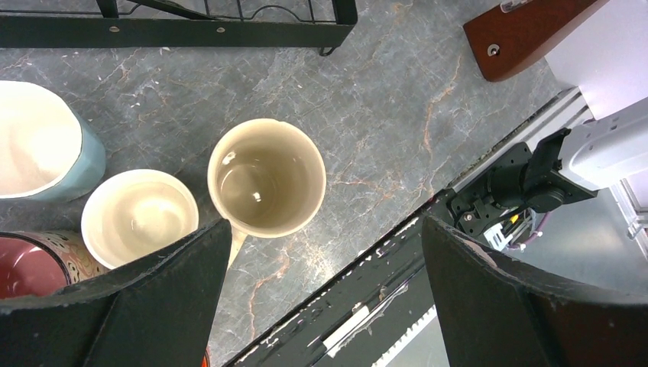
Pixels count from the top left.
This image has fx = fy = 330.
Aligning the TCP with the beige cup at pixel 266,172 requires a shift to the left.
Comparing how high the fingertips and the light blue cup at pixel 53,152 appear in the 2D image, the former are lower.
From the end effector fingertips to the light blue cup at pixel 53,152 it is 0.311 meters.
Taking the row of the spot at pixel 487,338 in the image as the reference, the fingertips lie above it.
